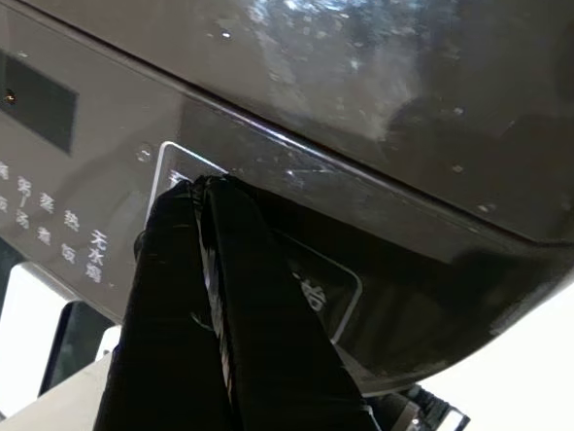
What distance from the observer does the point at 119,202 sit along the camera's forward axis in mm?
161

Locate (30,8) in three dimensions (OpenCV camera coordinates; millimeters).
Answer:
(-65, -53, 150)

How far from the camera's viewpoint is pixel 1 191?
0.193 metres

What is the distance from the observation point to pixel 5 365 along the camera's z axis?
43.4 centimetres

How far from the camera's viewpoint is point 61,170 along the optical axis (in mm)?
171

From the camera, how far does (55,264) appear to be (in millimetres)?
189

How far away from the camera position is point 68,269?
188 millimetres

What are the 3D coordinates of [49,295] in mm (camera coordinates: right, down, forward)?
(-161, 54, 401)

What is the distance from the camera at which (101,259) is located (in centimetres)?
17.5

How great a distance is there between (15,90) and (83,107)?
3.0 cm

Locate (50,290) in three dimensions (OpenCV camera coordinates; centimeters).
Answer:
(-16.1, 5.1, 40.1)

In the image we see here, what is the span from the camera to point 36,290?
407 mm

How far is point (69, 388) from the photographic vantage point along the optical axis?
0.313 m
